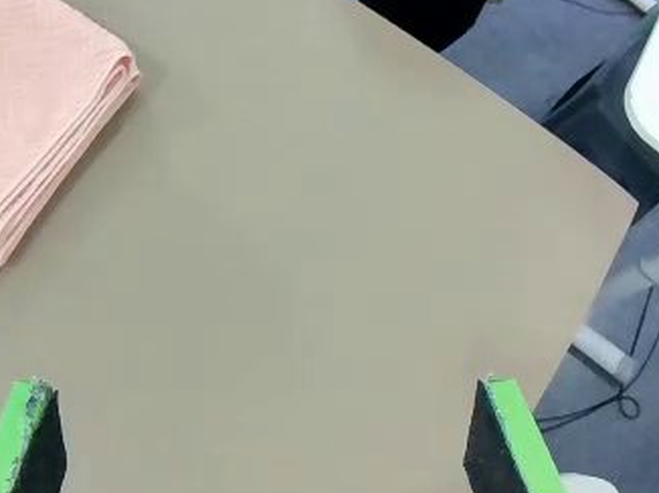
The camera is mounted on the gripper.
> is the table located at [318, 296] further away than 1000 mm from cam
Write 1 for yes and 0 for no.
0
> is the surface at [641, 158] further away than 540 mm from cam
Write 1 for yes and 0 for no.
1
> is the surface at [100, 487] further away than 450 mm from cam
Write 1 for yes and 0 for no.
1
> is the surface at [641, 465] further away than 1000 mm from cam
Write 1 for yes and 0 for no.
1
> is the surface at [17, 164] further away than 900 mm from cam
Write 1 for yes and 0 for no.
0
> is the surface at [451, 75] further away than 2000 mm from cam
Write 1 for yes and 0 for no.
0
